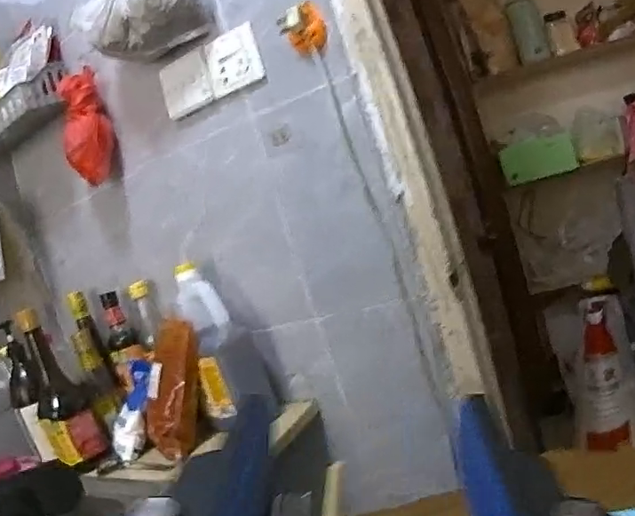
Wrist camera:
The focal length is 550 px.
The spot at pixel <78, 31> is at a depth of 84.4 centimeters.
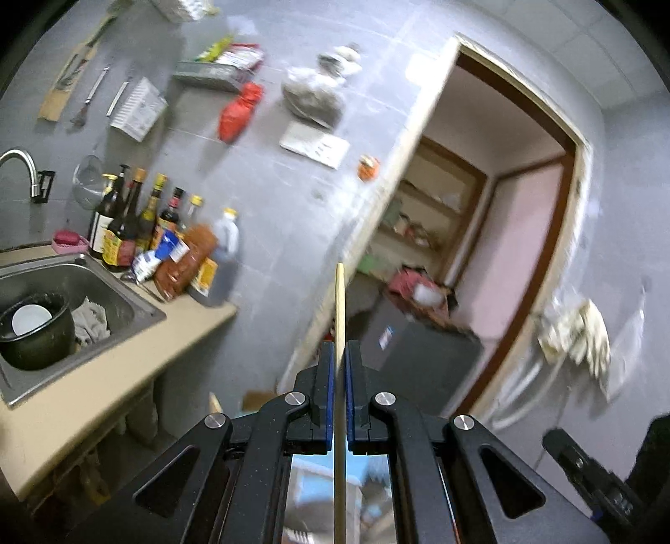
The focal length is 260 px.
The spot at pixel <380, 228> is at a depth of 196.4 centimeters.
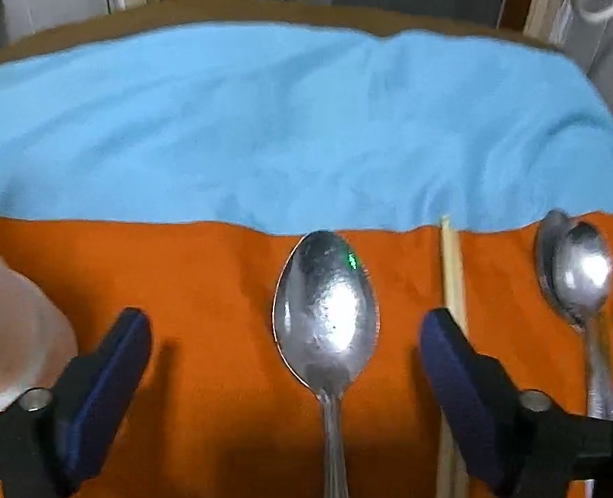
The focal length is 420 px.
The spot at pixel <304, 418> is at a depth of 12.9 centimeters.
